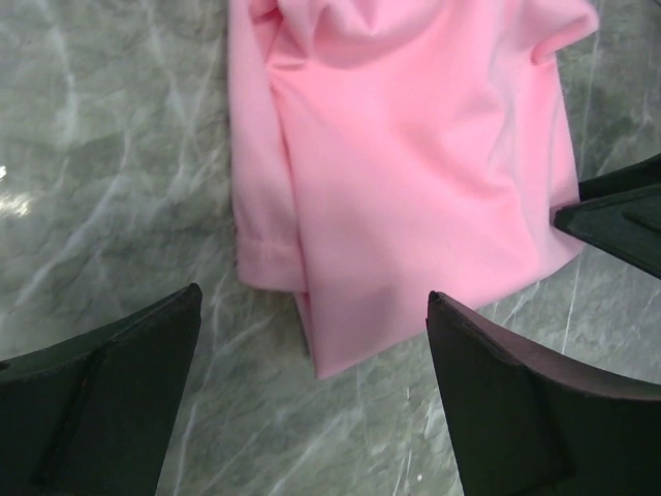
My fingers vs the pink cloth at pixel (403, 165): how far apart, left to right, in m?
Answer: Just about 0.04 m right.
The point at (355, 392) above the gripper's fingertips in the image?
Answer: No.
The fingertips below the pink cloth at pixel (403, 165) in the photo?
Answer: Yes.
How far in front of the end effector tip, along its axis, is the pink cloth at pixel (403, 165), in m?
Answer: Around 0.06 m forward.
